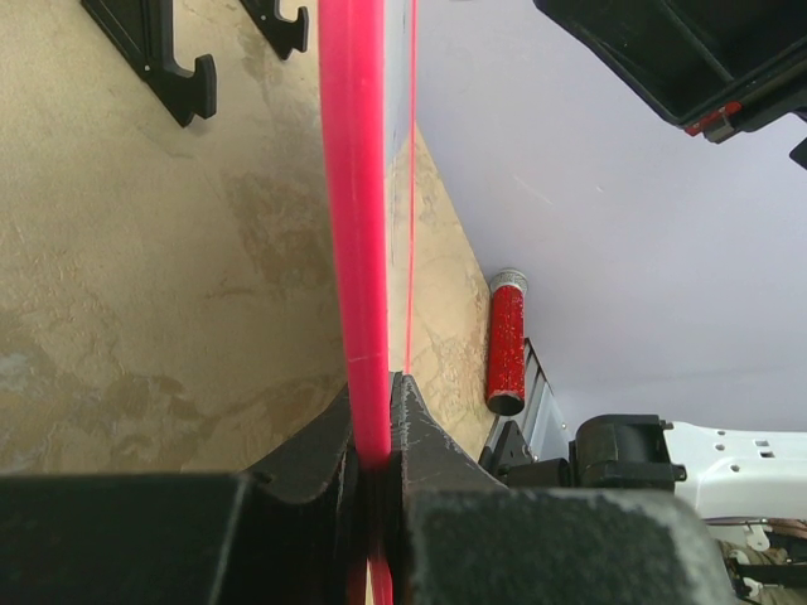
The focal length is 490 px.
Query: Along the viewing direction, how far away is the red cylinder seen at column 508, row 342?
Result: Around 57.0 centimeters.
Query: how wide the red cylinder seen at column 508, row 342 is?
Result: Around 4.1 centimeters, I'd say.
